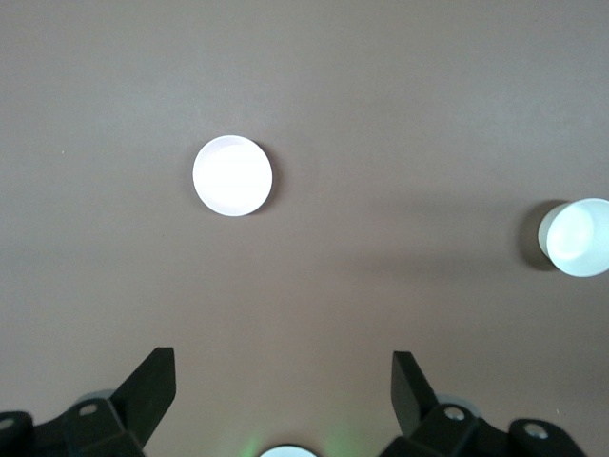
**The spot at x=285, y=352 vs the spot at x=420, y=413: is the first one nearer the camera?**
no

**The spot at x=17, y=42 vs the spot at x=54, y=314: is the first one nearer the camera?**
yes

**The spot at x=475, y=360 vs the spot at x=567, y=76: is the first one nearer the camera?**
no

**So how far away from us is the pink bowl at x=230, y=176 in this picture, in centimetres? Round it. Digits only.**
59

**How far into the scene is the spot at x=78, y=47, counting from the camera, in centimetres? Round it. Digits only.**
56

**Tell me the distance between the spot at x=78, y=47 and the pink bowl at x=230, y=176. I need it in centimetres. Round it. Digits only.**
30

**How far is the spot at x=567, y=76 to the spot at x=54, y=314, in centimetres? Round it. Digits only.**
92

